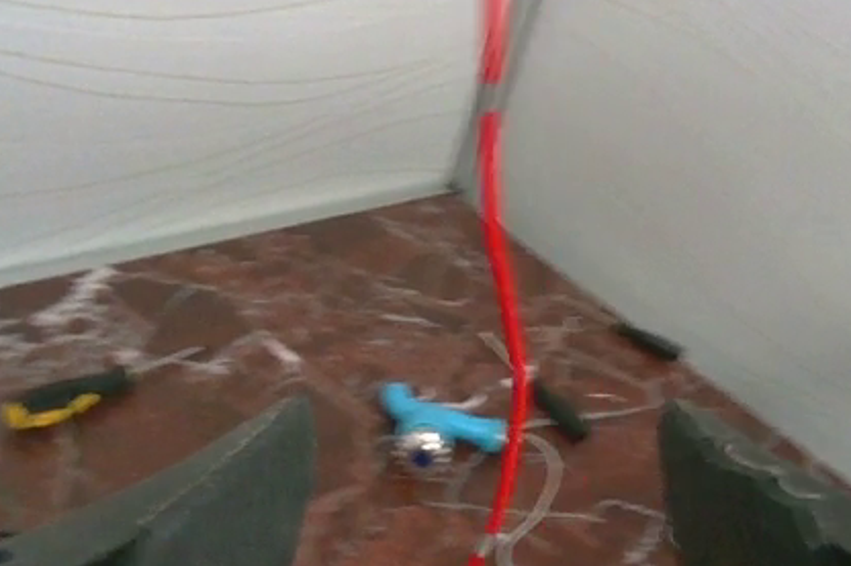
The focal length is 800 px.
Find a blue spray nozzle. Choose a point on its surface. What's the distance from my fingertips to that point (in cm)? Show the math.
Where the fingertips would meet: at (453, 411), depth: about 15.0 cm
Blue spray nozzle: at (487, 434), depth: about 60.9 cm
Ahead = object depth - fingertip depth = 60.9 - 15.0 = 45.9 cm
Right of the fingertips: about 0.7 cm
Down from the fingertips: about 7.2 cm
Distance = sqrt(ahead^2 + right^2 + down^2) = sqrt(45.9^2 + 0.7^2 + 7.2^2) = 46.5 cm
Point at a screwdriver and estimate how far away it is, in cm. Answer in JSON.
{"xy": [56, 403], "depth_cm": 50.2}
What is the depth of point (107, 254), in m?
0.66
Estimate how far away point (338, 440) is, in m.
0.58
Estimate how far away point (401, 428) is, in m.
0.59
